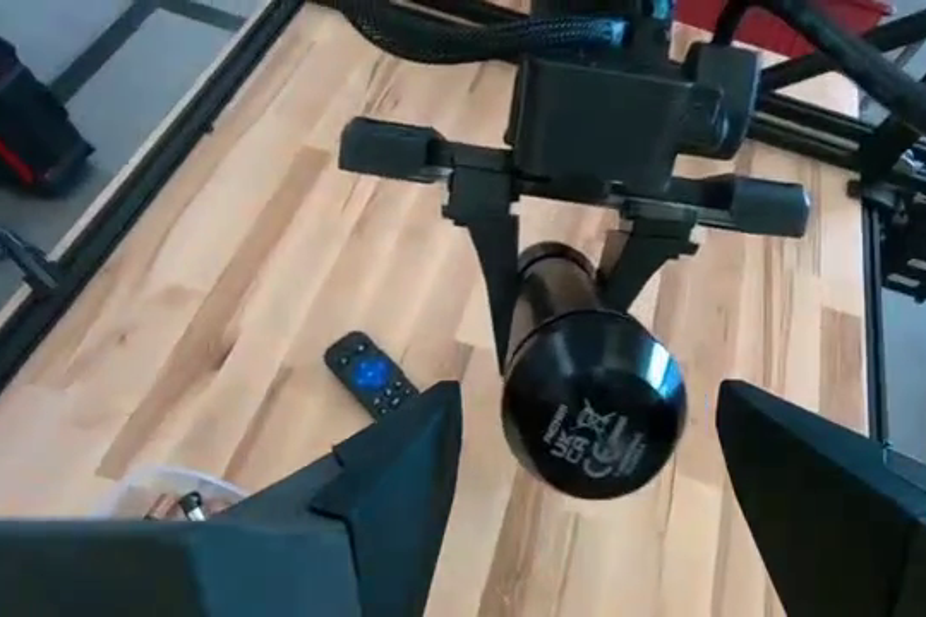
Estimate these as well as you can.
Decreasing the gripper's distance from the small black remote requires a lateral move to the left.
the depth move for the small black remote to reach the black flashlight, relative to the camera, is closer
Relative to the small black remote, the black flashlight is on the right in the image.
